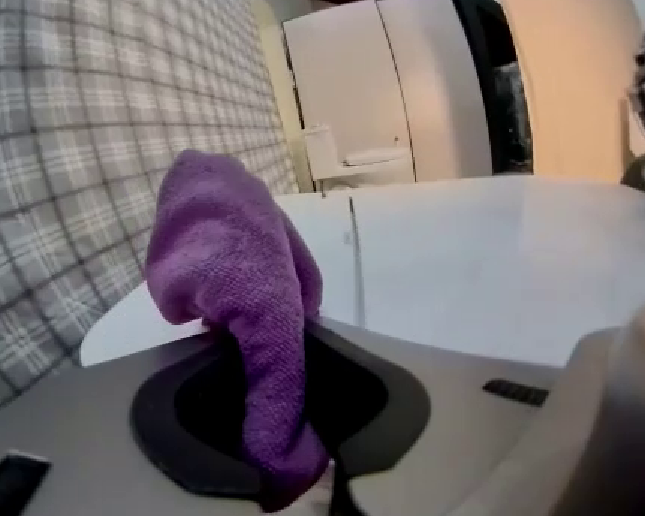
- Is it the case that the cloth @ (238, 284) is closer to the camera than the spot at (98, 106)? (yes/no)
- Yes.
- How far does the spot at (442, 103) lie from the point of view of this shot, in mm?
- ~1588 mm.
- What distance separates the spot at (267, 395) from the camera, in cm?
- ~8.9 cm.
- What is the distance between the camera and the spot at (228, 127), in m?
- ~0.532 m.
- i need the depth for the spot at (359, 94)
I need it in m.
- ~1.611 m.
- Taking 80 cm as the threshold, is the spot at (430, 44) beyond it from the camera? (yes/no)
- Yes.
